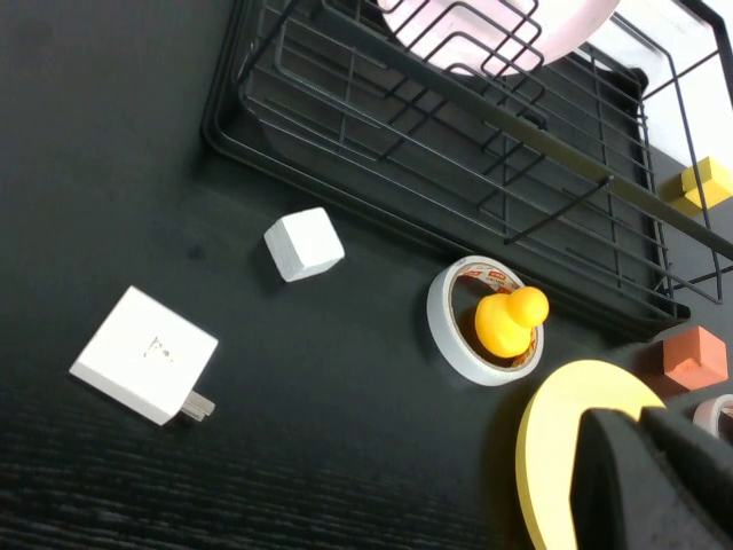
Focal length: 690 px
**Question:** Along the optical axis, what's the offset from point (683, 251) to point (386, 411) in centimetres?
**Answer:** -28.6 centimetres

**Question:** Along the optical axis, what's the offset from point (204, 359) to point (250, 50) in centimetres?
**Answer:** 11.3 centimetres

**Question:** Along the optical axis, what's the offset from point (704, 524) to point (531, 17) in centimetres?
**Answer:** 49.3 centimetres

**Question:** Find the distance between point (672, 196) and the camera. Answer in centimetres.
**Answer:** 76.4 centimetres

